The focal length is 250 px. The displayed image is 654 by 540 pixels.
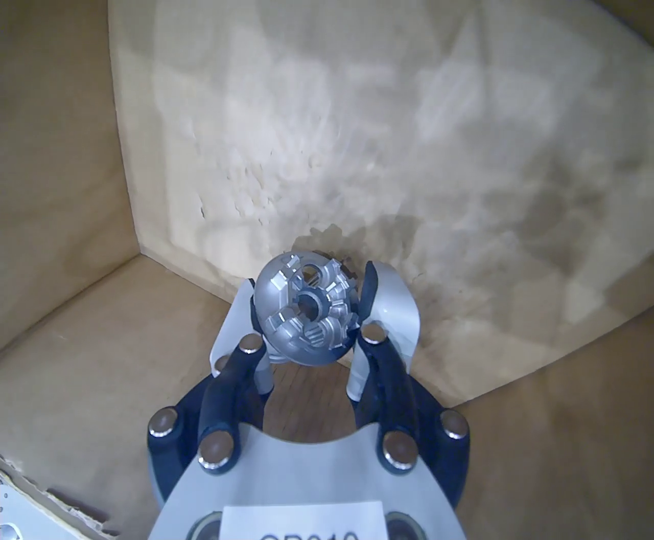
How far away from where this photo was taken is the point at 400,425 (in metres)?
0.068
